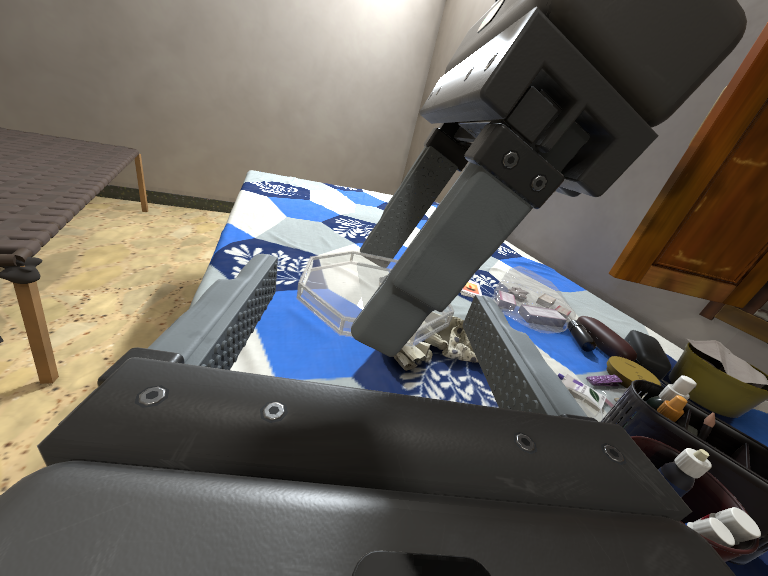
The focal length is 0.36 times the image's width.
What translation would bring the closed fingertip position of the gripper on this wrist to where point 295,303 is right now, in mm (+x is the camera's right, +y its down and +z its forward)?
(-173, 28, 451)

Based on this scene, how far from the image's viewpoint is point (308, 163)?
2568 mm

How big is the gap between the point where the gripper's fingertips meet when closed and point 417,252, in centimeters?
6.0

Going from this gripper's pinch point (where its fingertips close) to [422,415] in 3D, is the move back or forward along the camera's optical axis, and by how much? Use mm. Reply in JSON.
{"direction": "back", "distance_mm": 90}

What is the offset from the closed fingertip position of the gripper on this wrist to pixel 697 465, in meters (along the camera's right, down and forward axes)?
(0.308, 0.170, 0.141)

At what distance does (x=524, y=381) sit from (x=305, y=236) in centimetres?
89.4

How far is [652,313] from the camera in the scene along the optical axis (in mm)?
950

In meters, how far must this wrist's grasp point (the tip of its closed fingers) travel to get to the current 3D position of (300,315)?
0.45

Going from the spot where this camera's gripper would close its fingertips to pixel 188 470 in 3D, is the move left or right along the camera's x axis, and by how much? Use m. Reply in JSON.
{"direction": "left", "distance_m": 0.026}

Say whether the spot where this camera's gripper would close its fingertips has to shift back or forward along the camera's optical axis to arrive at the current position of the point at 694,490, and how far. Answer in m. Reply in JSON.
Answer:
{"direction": "forward", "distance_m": 0.167}

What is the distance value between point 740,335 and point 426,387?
891mm

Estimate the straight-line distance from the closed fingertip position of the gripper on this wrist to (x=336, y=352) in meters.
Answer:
0.38

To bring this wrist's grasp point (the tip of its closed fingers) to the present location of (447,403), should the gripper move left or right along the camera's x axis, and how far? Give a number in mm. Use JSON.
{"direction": "right", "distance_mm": 18}

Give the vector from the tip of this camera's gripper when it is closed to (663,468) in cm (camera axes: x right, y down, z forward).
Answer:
(29.8, 18.7, 16.6)

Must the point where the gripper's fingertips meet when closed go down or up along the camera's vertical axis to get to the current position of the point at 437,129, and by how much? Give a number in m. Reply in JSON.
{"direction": "up", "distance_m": 0.088}

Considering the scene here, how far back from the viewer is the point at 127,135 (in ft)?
7.03

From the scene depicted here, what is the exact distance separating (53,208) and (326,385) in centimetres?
151.9

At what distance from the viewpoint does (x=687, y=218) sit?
0.67 metres

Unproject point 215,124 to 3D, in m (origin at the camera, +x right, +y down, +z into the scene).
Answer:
(-1.255, -1.218, 2.254)

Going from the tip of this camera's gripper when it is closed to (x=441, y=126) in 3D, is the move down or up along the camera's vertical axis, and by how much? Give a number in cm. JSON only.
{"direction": "up", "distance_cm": 9.1}
